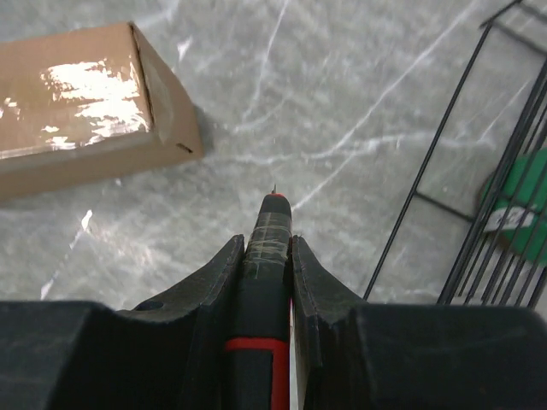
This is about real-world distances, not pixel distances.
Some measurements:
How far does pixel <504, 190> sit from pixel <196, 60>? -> 35.1 cm
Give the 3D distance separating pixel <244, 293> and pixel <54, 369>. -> 8.5 cm
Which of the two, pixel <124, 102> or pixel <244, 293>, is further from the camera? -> pixel <124, 102>
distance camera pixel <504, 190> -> 33.9 cm
